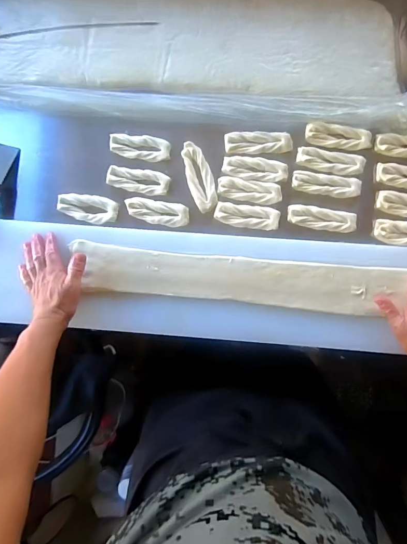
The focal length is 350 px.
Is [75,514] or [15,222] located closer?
[15,222]

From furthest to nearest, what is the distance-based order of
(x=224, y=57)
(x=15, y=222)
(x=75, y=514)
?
(x=75, y=514)
(x=15, y=222)
(x=224, y=57)

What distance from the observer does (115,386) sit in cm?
120.7

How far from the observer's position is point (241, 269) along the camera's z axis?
0.579m

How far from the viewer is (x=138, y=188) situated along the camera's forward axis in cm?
59.9

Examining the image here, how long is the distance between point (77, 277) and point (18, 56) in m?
0.407

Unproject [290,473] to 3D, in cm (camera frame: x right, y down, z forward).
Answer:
(9.5, 21.1, 39.2)

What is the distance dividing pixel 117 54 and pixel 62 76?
10.6cm

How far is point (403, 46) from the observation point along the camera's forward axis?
52.8cm

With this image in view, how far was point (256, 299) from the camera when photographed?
590mm

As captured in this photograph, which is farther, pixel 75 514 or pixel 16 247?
pixel 75 514

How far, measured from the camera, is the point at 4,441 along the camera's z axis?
37.8 cm

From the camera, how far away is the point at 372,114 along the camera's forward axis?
20.44 inches

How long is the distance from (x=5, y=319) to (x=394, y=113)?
78.1cm

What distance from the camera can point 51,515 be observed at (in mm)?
1101

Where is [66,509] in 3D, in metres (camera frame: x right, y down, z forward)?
(-0.392, 0.679, 1.141)

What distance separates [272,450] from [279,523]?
12.7 centimetres

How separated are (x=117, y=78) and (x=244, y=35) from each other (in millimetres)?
228

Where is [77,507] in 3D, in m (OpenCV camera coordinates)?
(-0.372, 0.698, 1.177)

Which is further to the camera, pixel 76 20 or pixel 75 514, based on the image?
pixel 75 514

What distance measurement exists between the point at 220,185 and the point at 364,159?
0.248 m

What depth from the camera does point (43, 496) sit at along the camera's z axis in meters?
1.077

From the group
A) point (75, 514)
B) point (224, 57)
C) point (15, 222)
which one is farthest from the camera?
point (75, 514)
